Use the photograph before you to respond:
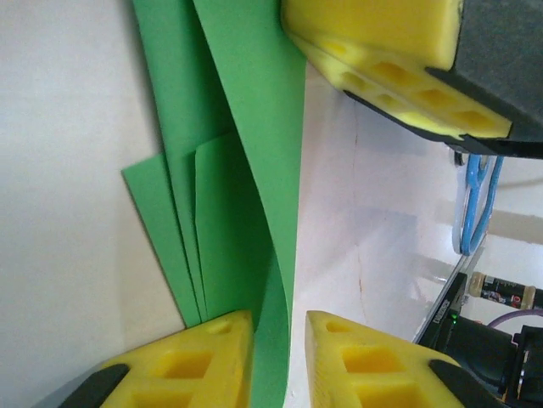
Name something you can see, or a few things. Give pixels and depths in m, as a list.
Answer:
- paper [254,170]: 0.080 m

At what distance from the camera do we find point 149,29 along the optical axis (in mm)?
59

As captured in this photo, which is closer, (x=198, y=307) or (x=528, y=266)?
(x=198, y=307)

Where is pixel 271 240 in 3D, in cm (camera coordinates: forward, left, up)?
(9.4, 0.0, -1.0)

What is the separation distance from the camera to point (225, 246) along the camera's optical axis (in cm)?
8.4

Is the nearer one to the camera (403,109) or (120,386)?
(120,386)

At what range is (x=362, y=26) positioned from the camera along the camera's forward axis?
6.7 centimetres

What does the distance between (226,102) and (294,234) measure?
41 millimetres

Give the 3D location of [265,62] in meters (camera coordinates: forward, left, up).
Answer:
(0.078, 0.001, 0.033)

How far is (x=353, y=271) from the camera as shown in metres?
0.157

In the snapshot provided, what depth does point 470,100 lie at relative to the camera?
68 mm

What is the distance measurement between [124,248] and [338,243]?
0.093 metres

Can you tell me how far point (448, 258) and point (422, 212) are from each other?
15.0 cm

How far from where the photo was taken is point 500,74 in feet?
0.210

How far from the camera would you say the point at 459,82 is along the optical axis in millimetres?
64

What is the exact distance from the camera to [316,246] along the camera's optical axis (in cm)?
12.5

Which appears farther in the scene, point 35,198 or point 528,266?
point 528,266
